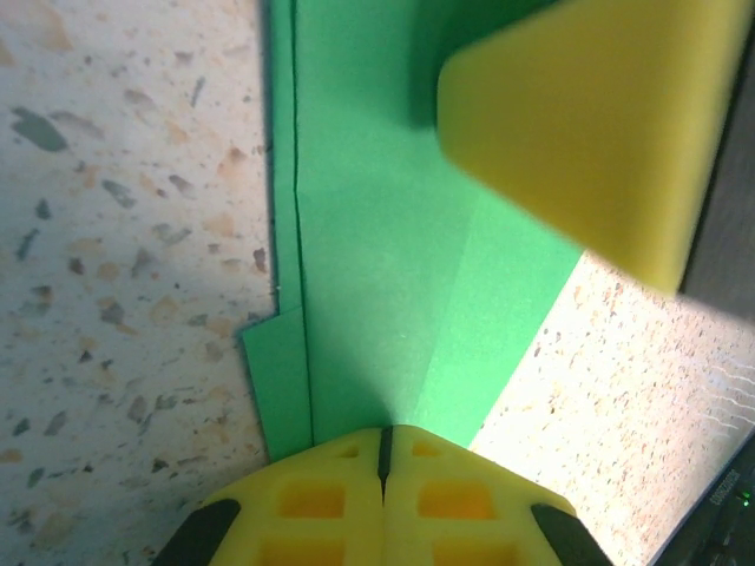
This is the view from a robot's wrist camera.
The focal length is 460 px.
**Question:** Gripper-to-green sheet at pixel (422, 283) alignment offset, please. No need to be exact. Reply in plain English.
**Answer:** 1 cm right and 3 cm up to line up with the green sheet at pixel (422, 283).

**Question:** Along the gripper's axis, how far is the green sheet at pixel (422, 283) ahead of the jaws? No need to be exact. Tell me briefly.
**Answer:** Around 1 cm to go.

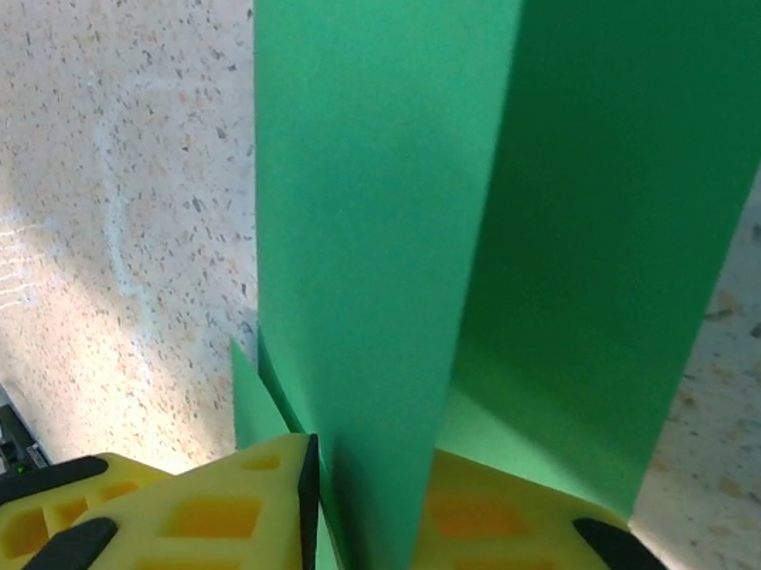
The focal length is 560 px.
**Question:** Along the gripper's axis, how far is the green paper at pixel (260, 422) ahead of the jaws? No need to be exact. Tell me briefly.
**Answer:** Around 5 cm to go.

